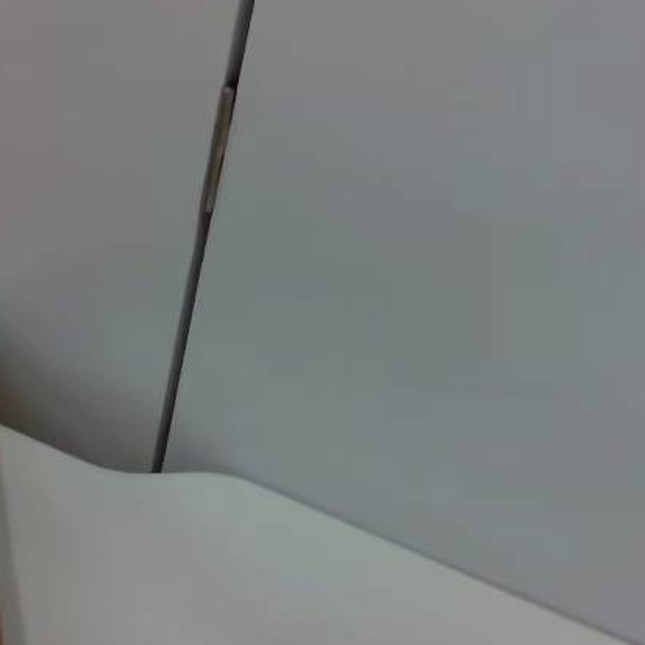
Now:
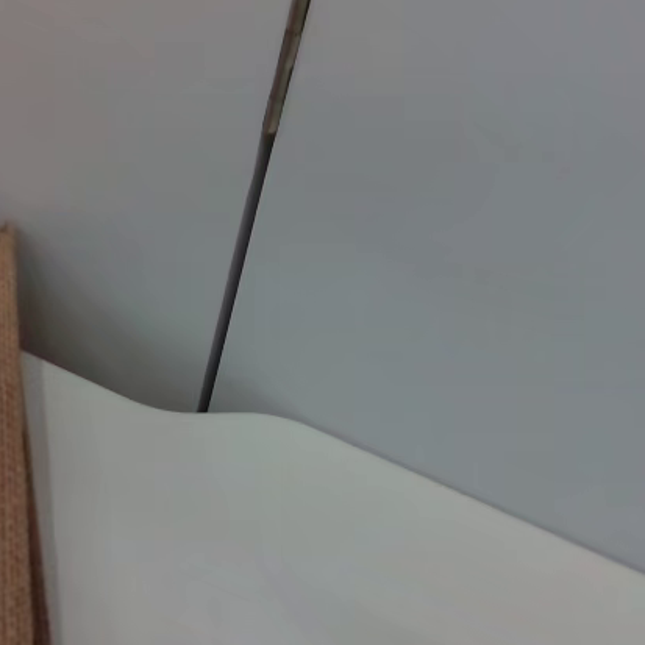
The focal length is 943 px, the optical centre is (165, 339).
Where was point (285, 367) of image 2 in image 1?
[231, 426]
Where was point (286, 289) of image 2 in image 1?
[228, 353]
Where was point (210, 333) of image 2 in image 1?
[160, 394]
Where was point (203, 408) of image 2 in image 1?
[157, 464]
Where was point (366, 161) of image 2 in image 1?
[293, 237]
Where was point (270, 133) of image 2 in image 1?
[207, 212]
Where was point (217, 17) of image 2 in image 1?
[155, 111]
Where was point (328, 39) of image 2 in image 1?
[254, 130]
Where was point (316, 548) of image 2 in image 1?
[262, 597]
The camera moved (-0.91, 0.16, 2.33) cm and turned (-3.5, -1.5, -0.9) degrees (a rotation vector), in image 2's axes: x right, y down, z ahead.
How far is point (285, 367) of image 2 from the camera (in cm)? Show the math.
Same point in image 1: (231, 426)
Lens distortion: small
With the camera's turn undone = (231, 426) rotated by (3.5, 1.5, 0.9) degrees = (255, 369)
Shift in x = 255 - 285 = -30 px
Pixels from centre = 255 - 165 = 90 px
Depth = (focal length * move right - pixels from centre * move ahead) / shift = (943 * (-0.91) - 90 * 2.33) / (-30) = (-858.13 - 209.7) / (-30) = -1067.83 / (-30) = 35.6 cm
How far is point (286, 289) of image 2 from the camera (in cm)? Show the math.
Same point in image 1: (228, 353)
Lens distortion: small
With the camera's turn undone = (228, 353) rotated by (3.5, 1.5, 0.9) degrees = (253, 297)
Shift in x = 253 - 286 = -33 px
Pixels from centre = 253 - 165 = 88 px
Depth = (focal length * move right - pixels from centre * move ahead) / shift = (943 * (-0.91) - 88 * 2.33) / (-33) = (-858.13 - 205.04) / (-33) = -1063.17 / (-33) = 32.2 cm
